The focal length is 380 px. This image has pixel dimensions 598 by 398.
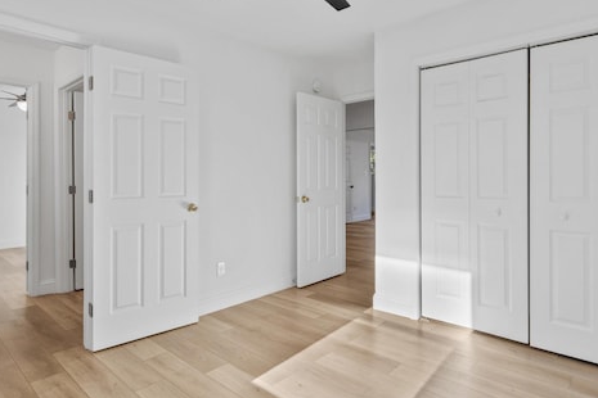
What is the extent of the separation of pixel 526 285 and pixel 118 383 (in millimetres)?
2729

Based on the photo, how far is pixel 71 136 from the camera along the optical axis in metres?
4.11

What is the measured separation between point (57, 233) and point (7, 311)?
0.86m

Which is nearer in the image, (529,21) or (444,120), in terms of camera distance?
(529,21)

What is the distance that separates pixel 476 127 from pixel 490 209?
632mm

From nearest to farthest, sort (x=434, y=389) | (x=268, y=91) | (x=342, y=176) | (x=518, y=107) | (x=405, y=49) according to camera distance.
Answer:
(x=434, y=389) < (x=518, y=107) < (x=405, y=49) < (x=268, y=91) < (x=342, y=176)

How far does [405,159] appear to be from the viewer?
3229 mm

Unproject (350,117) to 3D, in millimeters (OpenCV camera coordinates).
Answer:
(1268, -2017, 9205)

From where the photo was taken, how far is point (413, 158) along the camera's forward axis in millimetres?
3180

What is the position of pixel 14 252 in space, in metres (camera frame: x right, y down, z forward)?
(-4.50, 0.83, 6.11)

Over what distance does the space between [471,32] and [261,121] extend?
2033mm

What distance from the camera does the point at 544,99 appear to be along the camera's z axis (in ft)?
8.35

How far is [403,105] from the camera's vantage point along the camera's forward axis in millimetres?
3215

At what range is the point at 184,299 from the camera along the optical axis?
313 cm

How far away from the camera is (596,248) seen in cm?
241

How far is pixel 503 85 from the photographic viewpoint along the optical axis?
8.91 feet

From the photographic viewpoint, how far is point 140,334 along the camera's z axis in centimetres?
288

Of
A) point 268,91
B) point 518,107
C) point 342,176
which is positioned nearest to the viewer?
point 518,107

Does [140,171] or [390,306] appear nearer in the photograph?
[140,171]

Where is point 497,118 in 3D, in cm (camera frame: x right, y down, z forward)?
(146, -60, 276)

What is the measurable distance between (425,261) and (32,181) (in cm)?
394

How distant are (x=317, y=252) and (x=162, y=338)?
191cm

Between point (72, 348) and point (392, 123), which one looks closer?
point (72, 348)
